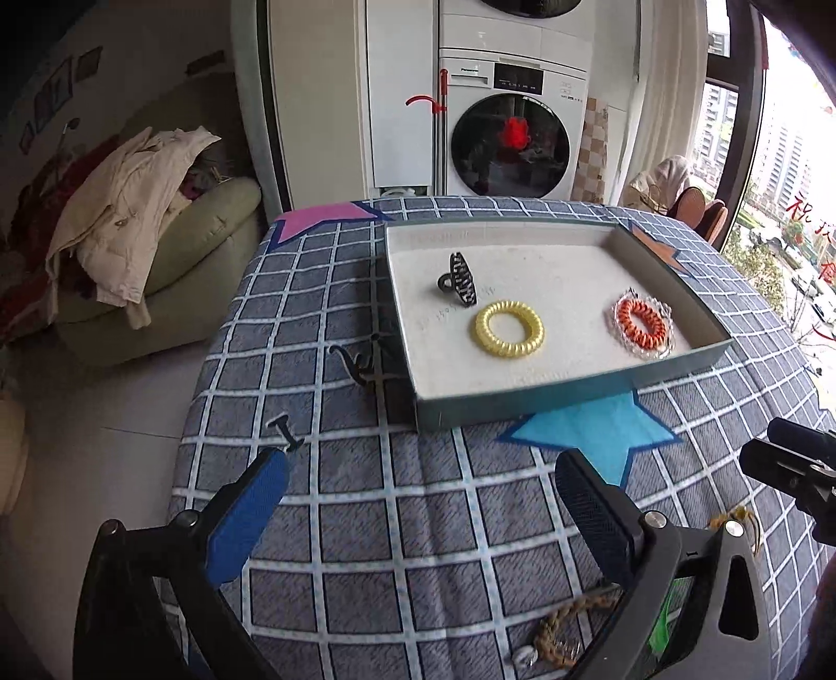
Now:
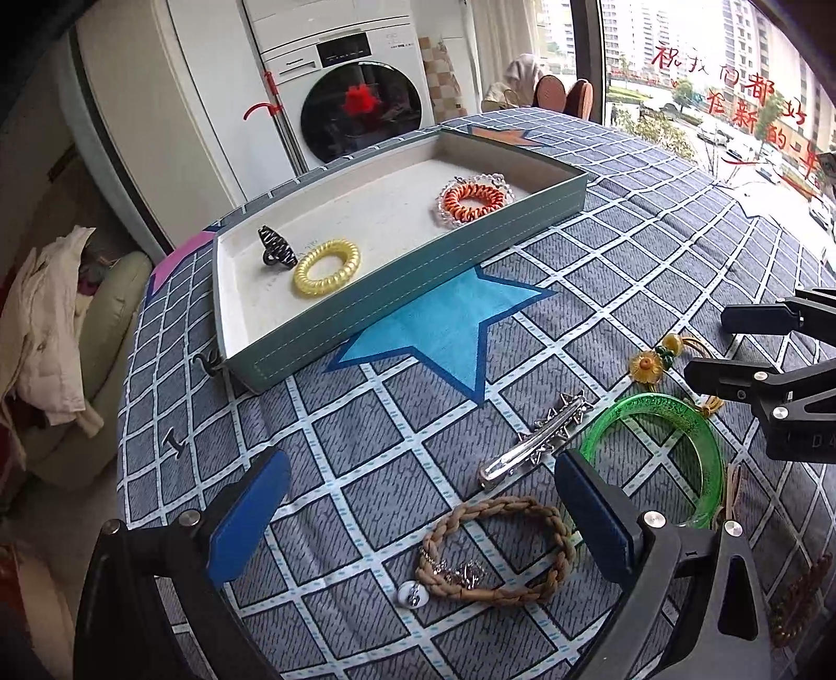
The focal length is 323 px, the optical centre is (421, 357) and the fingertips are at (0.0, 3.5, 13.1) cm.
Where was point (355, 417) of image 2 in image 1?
[518, 496]
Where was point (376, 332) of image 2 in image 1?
[547, 421]
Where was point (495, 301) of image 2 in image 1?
[642, 432]
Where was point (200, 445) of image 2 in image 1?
[326, 453]
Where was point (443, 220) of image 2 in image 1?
[615, 330]
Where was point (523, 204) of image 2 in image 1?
[687, 355]
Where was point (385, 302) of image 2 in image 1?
[563, 399]
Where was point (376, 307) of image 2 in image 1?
[556, 400]
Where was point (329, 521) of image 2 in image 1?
[474, 584]
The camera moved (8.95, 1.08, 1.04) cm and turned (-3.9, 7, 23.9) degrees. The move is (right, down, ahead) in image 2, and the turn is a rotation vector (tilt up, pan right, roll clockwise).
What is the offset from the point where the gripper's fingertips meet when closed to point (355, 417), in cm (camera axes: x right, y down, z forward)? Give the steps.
In image 1: (518, 496)
Lens distortion: too large to triangulate
Depth by eye ≈ 15.6 cm
Right of the camera = (x − centre x) × depth ÷ focal length = (355 − 421) × 15.6 ÷ 323 = -3.2 cm
Down from the camera = (y − centre y) × depth ÷ focal length = (417 − 357) × 15.6 ÷ 323 = 2.9 cm
From the fingertips = (right, down, depth) − fingertips = (-3.2, 2.9, 15.6) − (0.0, 3.5, 13.1) = (-3.2, -0.6, 2.5) cm
Between the fingers? no
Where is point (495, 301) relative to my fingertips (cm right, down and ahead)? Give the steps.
In image 1: (642, 432)
Lens distortion: too large to triangulate
Depth by eye ≈ 18.5 cm
Right of the camera = (x − centre x) × depth ÷ focal length = (495 − 421) × 18.5 ÷ 323 = 4.2 cm
Down from the camera = (y − centre y) × depth ÷ focal length = (301 − 357) × 18.5 ÷ 323 = -3.2 cm
From the fingertips = (right, down, depth) − fingertips = (4.2, -3.2, 18.5) − (0.0, 3.5, 13.1) = (4.2, -6.7, 5.4) cm
Between the fingers? no
